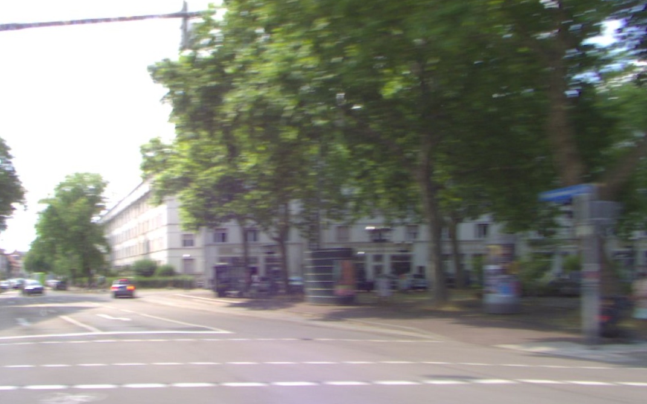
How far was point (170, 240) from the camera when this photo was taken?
73.3 metres

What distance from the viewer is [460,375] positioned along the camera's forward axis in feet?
30.6

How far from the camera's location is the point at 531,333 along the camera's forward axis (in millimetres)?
16806

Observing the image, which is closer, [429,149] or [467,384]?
[467,384]

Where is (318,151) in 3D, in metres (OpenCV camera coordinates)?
(-0.43, -2.93, 37.25)

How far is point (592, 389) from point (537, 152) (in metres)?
18.7

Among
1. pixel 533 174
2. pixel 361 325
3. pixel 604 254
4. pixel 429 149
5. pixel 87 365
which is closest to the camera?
pixel 87 365

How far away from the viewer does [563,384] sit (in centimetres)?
878

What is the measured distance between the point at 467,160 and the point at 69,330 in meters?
20.4

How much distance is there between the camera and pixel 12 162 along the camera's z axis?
43303 mm

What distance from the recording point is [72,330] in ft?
54.9

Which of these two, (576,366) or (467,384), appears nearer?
(467,384)

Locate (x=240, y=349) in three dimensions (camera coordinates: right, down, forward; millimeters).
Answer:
(-1767, 3019, 12317)

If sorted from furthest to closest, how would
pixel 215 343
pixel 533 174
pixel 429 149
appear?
pixel 533 174 → pixel 429 149 → pixel 215 343

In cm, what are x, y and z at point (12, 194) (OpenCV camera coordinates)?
(-2492, -82, 4481)

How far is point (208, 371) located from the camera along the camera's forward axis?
927cm

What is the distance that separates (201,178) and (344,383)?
27859 mm

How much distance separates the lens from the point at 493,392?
7985mm

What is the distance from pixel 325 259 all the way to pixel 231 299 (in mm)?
11445

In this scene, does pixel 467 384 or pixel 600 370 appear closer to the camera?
pixel 467 384

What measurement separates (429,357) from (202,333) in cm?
698

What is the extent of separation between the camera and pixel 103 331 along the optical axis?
1629cm

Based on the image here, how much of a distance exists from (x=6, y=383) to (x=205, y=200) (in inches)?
1462
